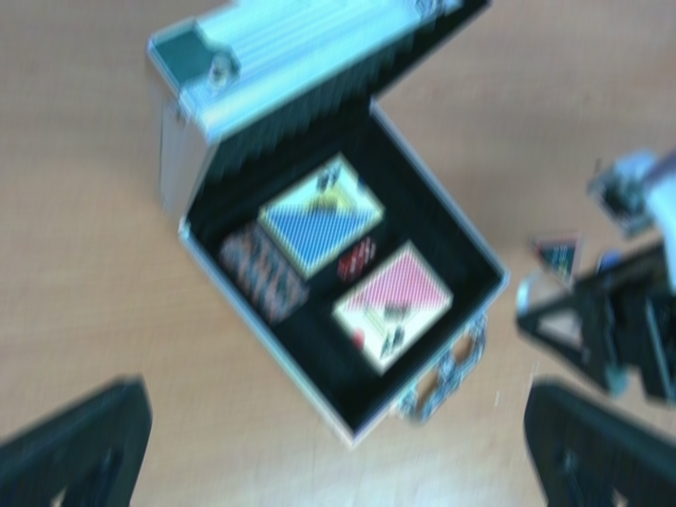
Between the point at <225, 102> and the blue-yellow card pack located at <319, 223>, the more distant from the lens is the blue-yellow card pack located at <319, 223>.
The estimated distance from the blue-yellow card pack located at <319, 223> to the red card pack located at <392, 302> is 9.0 centimetres.
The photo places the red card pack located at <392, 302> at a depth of 34.5 centimetres.
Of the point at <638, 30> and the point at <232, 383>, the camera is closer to the point at <232, 383>.
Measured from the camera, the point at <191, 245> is 30.5 centimetres away.
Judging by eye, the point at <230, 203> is 31.3 centimetres from the camera.
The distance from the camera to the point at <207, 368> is 31.8 centimetres.
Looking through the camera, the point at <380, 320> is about 33.8 centimetres away.
